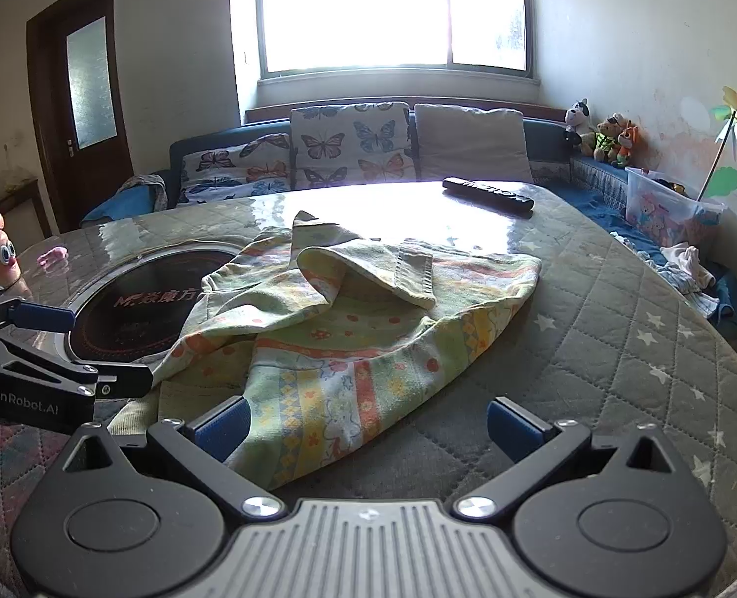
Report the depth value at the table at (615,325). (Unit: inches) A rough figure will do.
Depth: 11 in.
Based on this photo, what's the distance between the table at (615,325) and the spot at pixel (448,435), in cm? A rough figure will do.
It's about 20 cm.
